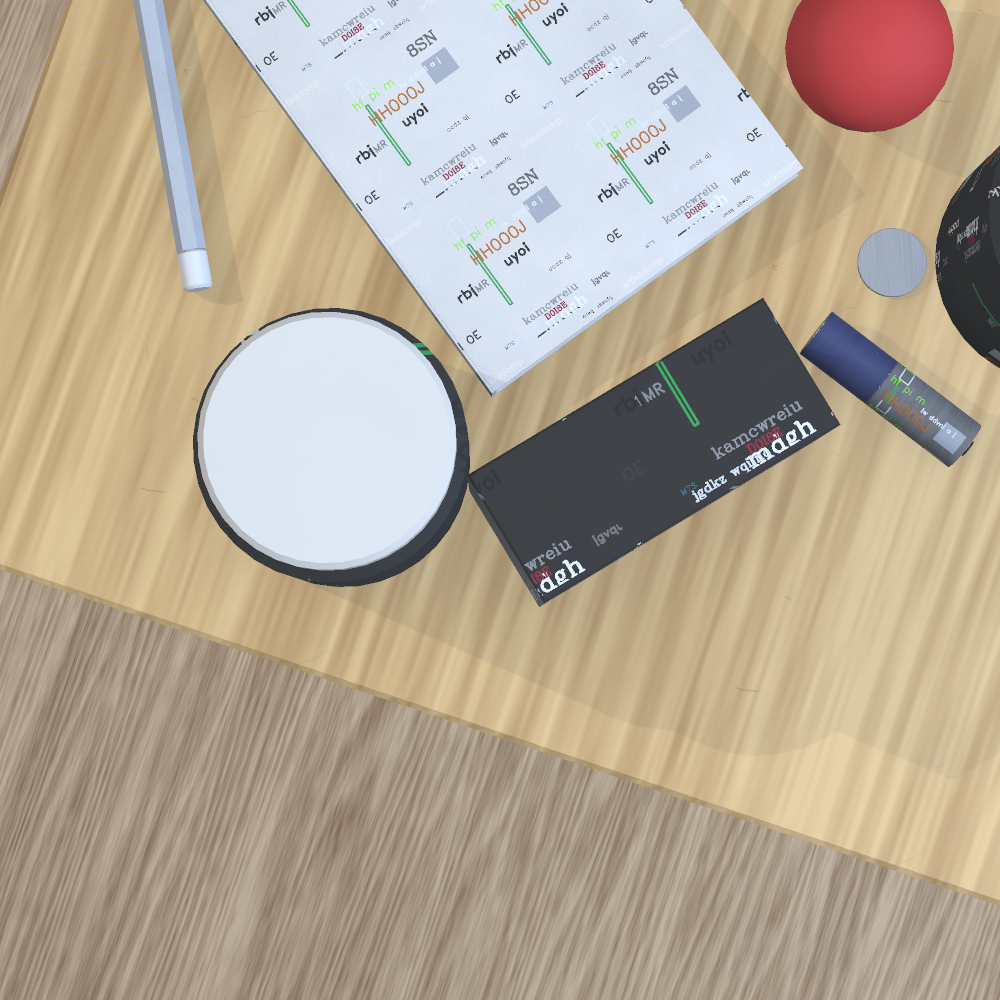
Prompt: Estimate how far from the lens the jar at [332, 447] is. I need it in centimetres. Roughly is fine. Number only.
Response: 82

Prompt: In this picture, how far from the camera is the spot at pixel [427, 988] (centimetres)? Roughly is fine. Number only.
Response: 154

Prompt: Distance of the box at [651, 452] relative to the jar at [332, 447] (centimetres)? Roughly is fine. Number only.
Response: 10

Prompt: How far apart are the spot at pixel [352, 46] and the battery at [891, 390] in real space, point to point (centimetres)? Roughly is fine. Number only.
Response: 22

